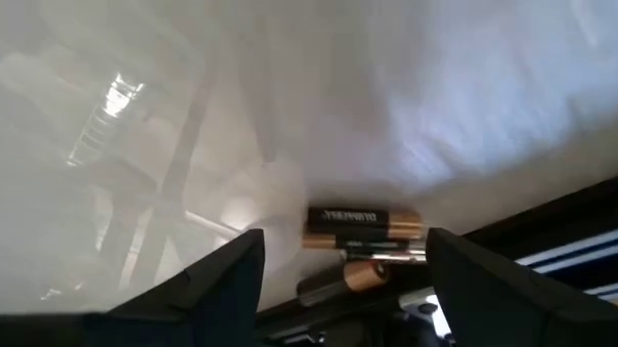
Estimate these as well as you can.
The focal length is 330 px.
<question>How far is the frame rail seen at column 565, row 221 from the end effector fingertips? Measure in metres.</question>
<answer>About 0.085 m</answer>
